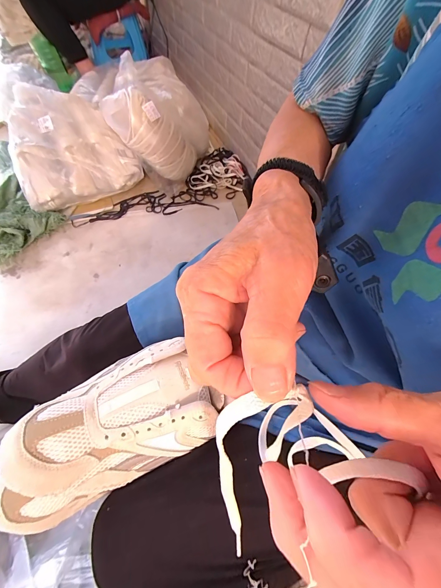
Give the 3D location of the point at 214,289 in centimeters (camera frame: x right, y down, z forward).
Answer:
(-0.3, -0.3, 12.5)

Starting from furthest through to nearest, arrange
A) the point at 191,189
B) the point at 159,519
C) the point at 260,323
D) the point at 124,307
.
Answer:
the point at 191,189 → the point at 124,307 → the point at 159,519 → the point at 260,323

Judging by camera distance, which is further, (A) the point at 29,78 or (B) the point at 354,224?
(A) the point at 29,78

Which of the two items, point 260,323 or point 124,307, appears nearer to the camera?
point 260,323

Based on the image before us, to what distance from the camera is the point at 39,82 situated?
4.151 ft

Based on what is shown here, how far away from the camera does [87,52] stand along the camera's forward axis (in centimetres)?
167.3

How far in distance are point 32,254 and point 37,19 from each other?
153.3 centimetres

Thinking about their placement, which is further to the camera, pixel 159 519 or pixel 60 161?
pixel 60 161

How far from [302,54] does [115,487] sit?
855 mm

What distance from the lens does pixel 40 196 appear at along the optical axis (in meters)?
0.844

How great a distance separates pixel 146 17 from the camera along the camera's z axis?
1502mm

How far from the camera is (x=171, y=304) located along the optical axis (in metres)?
0.342

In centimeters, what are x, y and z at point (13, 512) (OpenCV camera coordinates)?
(-18.3, 19.1, 23.1)

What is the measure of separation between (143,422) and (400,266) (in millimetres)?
250

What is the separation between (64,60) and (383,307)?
201.8 centimetres

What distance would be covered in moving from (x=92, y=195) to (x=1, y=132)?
0.874m

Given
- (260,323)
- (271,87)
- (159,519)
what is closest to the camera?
(260,323)

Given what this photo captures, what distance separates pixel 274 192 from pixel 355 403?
11.4 centimetres

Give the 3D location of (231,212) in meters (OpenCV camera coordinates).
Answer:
(0.037, -0.300, 0.932)

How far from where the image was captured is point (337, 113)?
0.234 m

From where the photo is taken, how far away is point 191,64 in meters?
1.146

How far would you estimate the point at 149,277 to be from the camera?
2.630 ft

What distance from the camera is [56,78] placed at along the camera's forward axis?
1.414m
